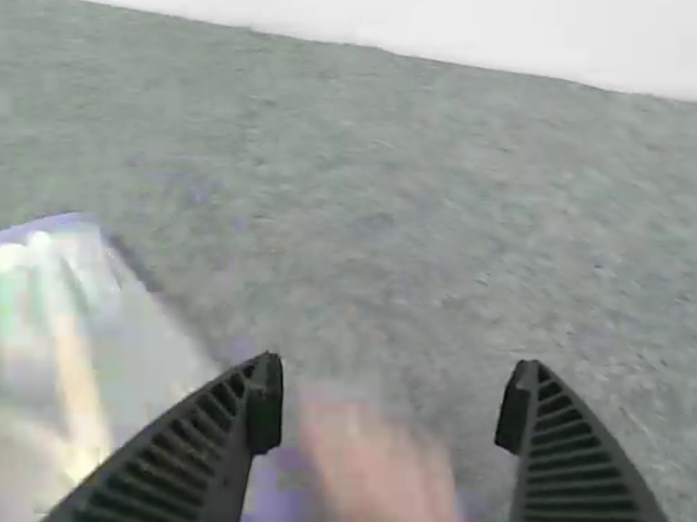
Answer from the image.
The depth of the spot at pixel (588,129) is 515 millimetres.
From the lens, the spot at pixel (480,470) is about 300 millimetres away.
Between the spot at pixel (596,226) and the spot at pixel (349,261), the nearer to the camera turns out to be the spot at pixel (349,261).
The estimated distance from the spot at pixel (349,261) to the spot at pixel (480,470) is 134 millimetres.
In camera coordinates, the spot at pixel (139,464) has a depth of 91 millimetres.
